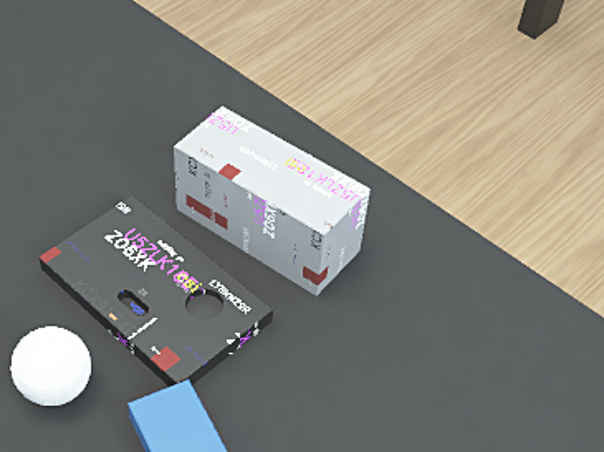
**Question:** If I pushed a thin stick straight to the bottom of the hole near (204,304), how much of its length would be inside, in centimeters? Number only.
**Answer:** 0.6

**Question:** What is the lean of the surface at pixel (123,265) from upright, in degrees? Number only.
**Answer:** 90

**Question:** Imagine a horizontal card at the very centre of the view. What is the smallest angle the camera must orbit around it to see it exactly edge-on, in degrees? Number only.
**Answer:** 48

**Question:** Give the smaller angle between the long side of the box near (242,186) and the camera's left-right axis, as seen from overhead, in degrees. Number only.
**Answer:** 36

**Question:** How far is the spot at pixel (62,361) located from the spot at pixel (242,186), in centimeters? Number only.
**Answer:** 14.7

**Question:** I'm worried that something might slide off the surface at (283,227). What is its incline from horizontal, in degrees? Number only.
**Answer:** 90

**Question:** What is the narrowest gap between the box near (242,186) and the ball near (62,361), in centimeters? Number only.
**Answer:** 12.3

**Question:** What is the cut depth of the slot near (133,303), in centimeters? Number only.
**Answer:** 0.7

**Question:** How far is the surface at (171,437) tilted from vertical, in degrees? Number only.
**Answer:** 90

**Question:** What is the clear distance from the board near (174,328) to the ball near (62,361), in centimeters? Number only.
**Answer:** 2.6

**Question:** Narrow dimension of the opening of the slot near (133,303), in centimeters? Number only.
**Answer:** 0.9

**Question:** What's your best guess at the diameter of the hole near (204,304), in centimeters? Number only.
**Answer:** 2.3

